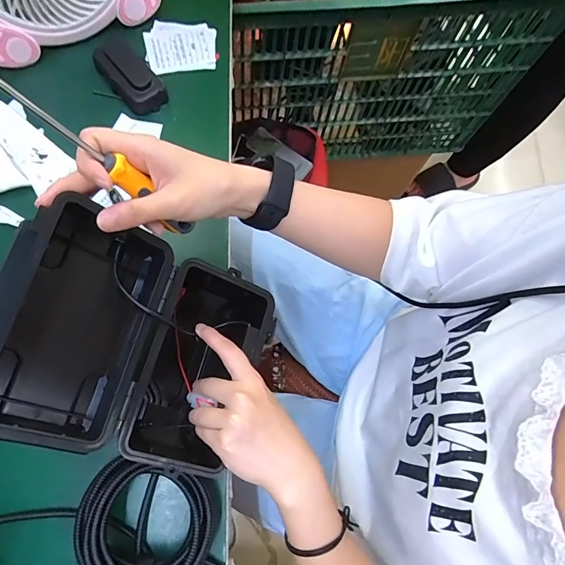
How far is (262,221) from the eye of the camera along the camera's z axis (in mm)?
353

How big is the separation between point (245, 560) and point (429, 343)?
2.824 feet

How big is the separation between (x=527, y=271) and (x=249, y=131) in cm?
59.0

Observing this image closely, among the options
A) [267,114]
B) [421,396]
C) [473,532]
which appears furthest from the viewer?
[267,114]

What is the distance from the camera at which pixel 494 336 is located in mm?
318

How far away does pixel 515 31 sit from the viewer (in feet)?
2.444

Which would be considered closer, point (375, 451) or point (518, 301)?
point (518, 301)

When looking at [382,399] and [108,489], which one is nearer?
[108,489]

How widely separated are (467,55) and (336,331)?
57.7 centimetres

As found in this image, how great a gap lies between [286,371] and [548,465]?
0.458 meters

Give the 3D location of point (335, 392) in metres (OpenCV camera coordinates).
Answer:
(0.084, 0.183, 0.634)

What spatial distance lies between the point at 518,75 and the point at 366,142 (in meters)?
0.296

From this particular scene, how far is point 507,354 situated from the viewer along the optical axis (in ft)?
0.976

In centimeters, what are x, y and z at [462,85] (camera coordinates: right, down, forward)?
(34.8, -38.0, 86.4)

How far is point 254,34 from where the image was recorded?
68.9 cm

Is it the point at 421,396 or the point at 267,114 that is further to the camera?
the point at 267,114

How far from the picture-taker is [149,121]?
495mm

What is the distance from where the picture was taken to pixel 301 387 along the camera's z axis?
0.647 m

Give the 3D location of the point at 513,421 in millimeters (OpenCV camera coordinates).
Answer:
(151, 95, 268)

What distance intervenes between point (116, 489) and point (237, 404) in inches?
6.07

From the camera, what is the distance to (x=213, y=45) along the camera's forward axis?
1.762 feet

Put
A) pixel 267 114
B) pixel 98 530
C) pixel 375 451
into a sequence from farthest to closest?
pixel 267 114
pixel 375 451
pixel 98 530

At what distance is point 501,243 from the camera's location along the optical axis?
0.333 m
